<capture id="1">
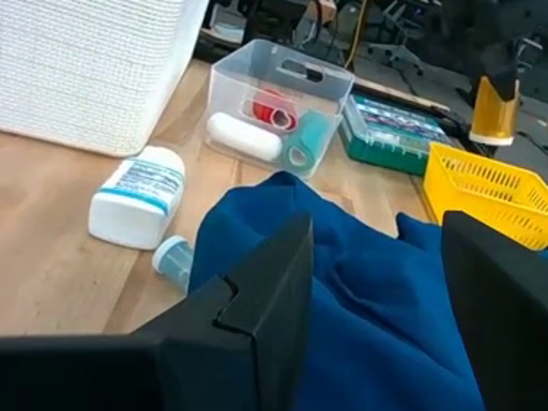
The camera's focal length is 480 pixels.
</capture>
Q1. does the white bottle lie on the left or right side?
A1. left

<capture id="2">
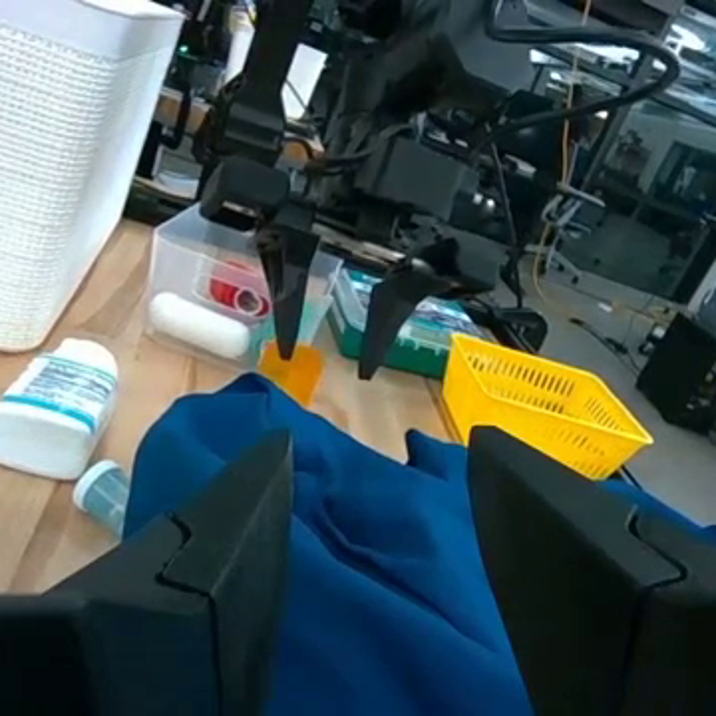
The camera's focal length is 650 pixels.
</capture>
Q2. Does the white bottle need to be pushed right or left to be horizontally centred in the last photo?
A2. right

